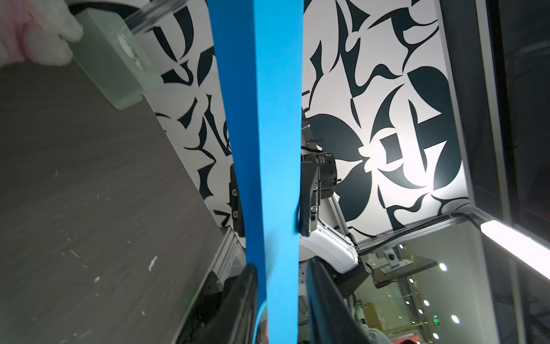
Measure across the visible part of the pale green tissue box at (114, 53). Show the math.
True span: about 15.1 cm
Endpoints: (85, 73), (135, 39)
Span in the image = sqrt((135 - 85)^2 + (73 - 39)^2) = 60 px
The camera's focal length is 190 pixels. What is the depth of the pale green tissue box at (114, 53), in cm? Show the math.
Depth = focal length * true span / span in the image = 190 * 15.1 / 60 = 47.8 cm
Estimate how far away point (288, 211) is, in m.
0.12
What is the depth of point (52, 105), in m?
0.38
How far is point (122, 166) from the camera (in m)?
0.47
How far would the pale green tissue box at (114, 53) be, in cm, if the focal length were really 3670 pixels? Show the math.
Depth = focal length * true span / span in the image = 3670 * 15.1 / 60 = 923.6 cm
